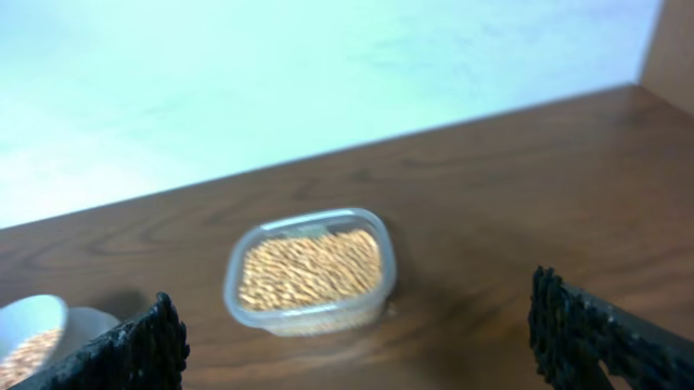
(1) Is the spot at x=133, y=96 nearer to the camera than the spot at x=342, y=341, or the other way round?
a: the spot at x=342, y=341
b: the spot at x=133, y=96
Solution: a: the spot at x=342, y=341
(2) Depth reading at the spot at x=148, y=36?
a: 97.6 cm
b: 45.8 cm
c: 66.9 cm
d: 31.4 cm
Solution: b: 45.8 cm
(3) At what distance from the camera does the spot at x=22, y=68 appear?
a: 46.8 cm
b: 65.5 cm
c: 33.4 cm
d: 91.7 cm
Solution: a: 46.8 cm
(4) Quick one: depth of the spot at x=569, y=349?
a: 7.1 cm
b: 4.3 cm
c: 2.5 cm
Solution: a: 7.1 cm
